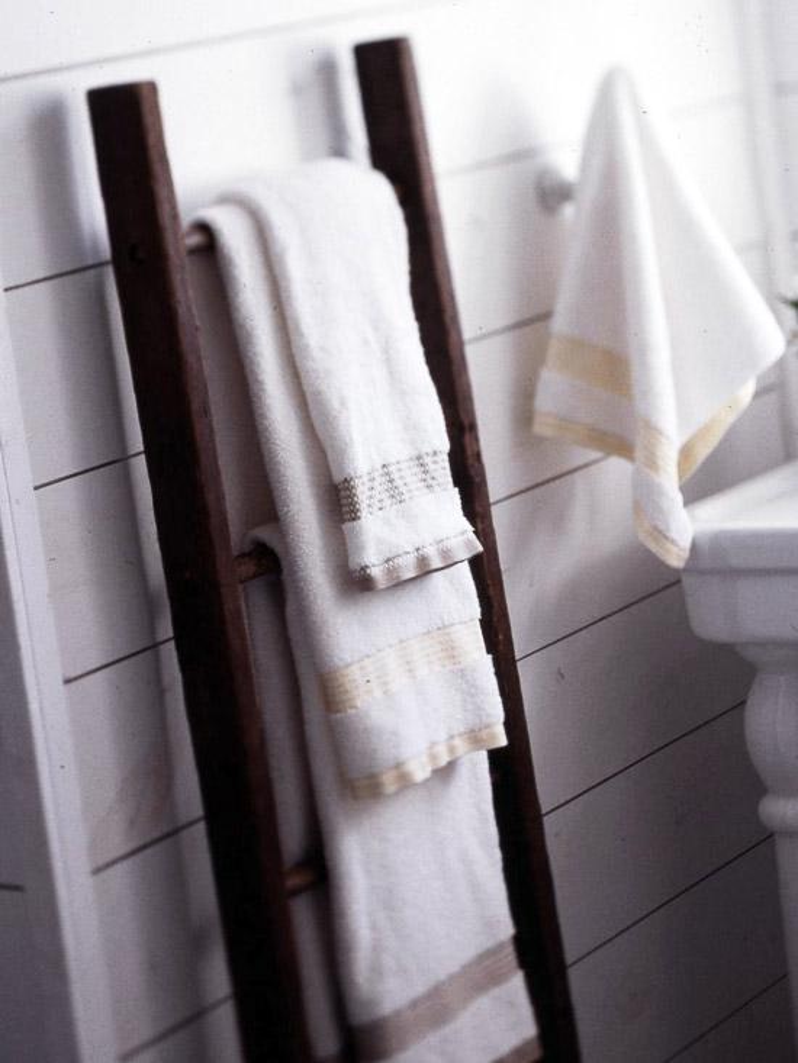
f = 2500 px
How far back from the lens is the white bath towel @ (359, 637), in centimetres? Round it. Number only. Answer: 241
